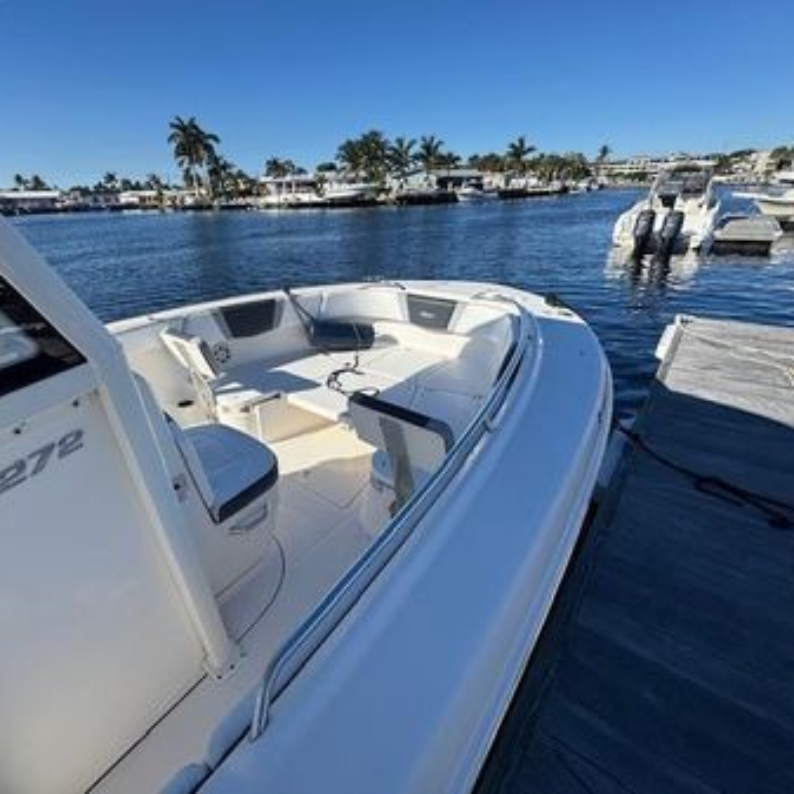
Input: Which object, the rope near (733, 491) or pixel (93, 486), has more distance to the camera?
(A) pixel (93, 486) (B) the rope near (733, 491)
Output: B
Input: How far are the rope near (733, 491) and the boat seat backrest near (401, 439) from each other?
(A) 2.58 m (B) 1.65 m
Output: B
Input: Which object has the greater depth, pixel (210, 526) or pixel (404, 462)?
(A) pixel (210, 526) (B) pixel (404, 462)
Output: B
Input: Looking at this photo, what's the depth of the boat seat backrest near (401, 439)?
(A) 2.69 m (B) 1.49 m
Output: A
Input: How much distance separates the camera from pixel (135, 531)?
(A) 3.52 m (B) 1.77 m (C) 7.00 m (D) 0.89 m
Output: B
Input: Please give distance of pixel (135, 531) from pixel (93, 486).
(A) 0.20 m (B) 0.10 m
Output: A
